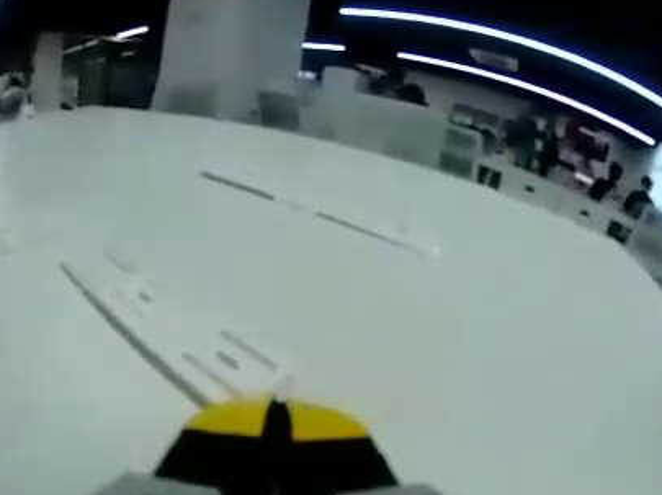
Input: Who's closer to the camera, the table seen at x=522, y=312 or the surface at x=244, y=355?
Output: The surface at x=244, y=355.
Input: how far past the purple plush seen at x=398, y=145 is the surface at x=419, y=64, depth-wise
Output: Not in this picture.
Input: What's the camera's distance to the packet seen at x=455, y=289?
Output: Not visible.
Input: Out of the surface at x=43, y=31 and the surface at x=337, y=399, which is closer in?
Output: The surface at x=337, y=399.
